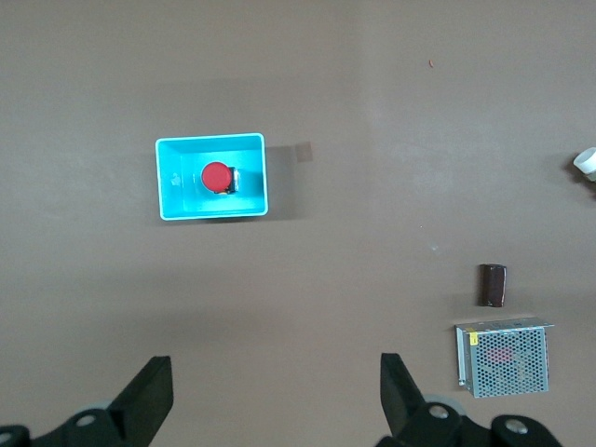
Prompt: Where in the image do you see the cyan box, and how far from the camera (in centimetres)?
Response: 212,140, 48.1cm

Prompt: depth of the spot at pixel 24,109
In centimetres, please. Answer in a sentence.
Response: The depth is 54.0cm.

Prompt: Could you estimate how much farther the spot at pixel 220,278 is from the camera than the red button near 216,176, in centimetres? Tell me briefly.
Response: 8.7cm farther.

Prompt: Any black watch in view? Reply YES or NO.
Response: NO.

